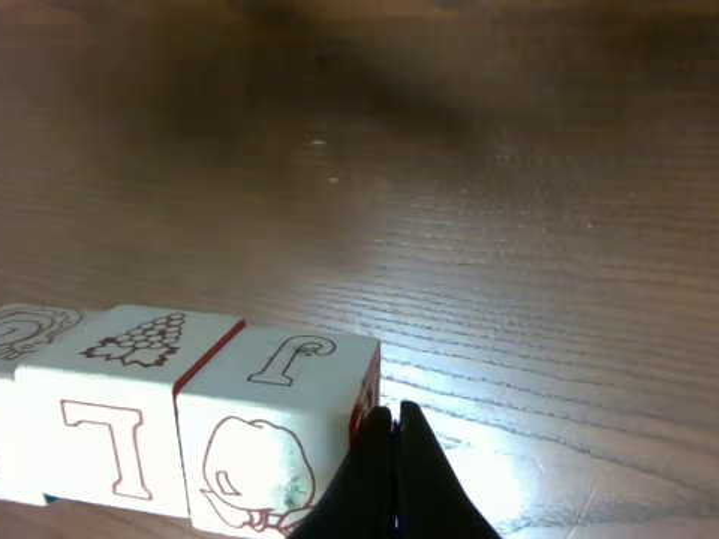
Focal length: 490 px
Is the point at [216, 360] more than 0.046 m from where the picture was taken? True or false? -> True
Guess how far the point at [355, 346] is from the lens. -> 0.098 m
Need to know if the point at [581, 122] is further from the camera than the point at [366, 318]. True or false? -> False
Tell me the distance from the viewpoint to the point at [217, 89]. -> 0.228 m
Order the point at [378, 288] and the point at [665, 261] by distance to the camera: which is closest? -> The point at [665, 261]
